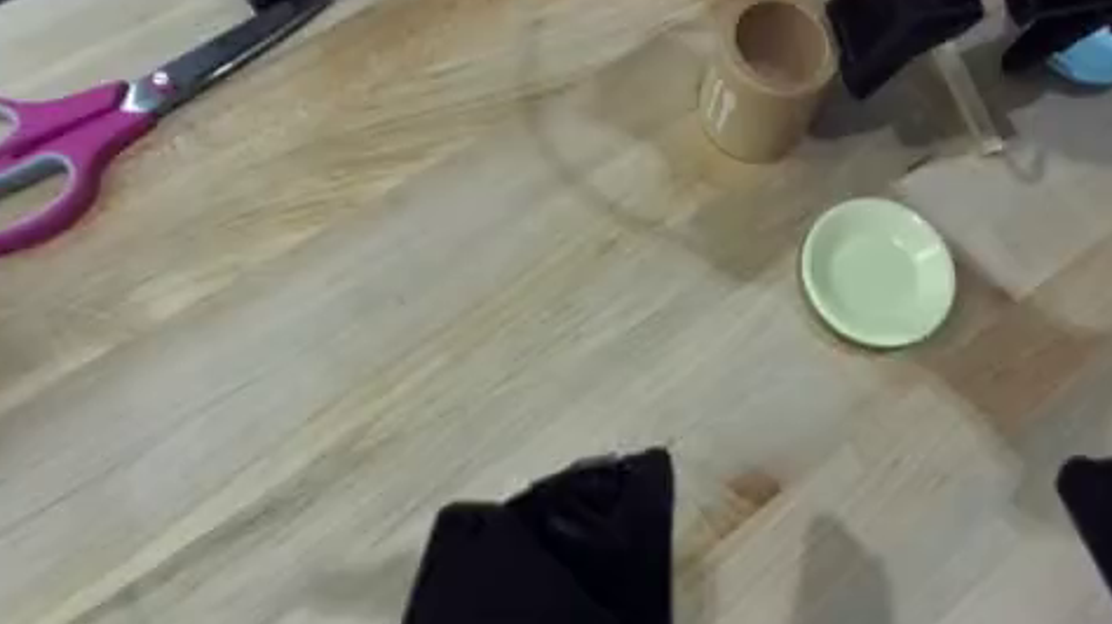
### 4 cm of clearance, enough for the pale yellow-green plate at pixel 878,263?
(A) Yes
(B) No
(B) No

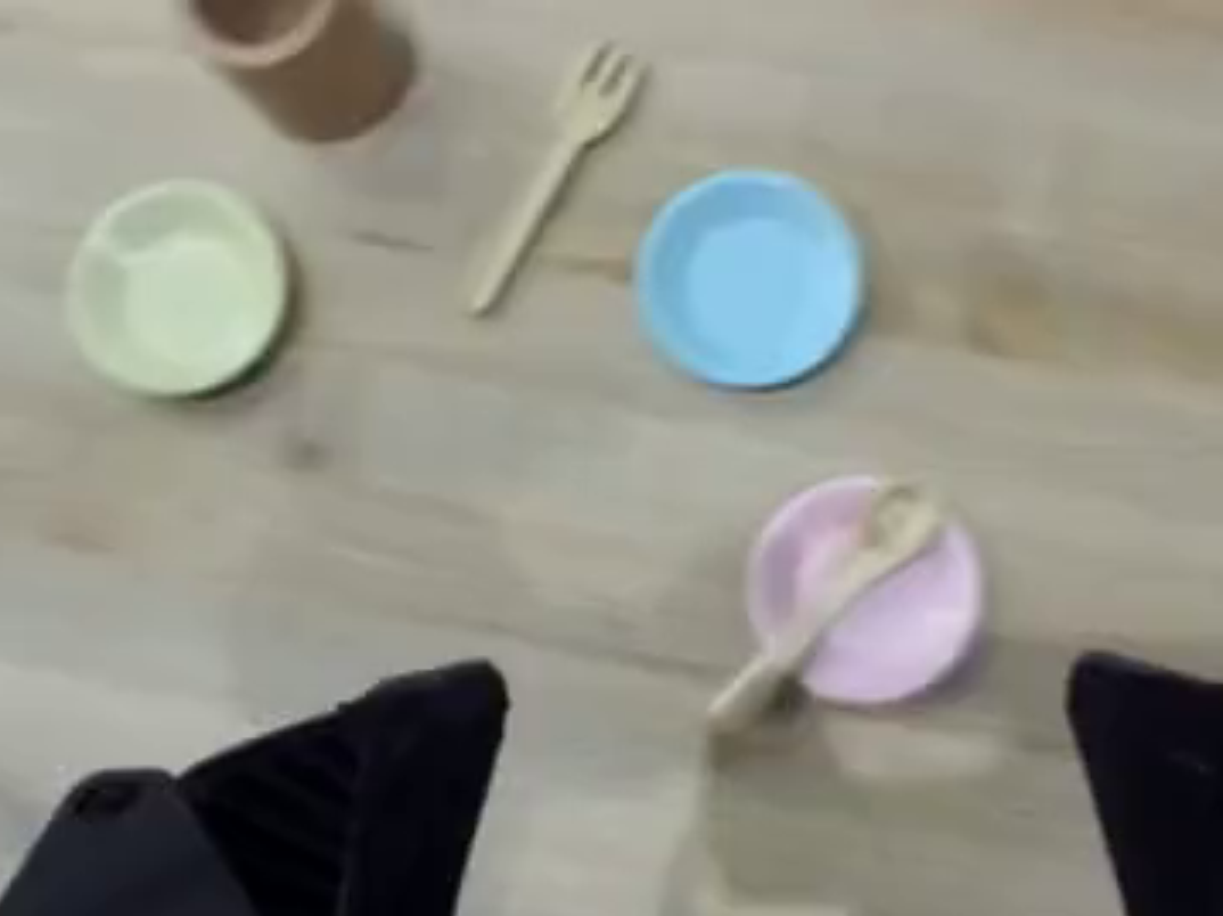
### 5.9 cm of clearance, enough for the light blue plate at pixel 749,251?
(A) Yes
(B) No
(B) No

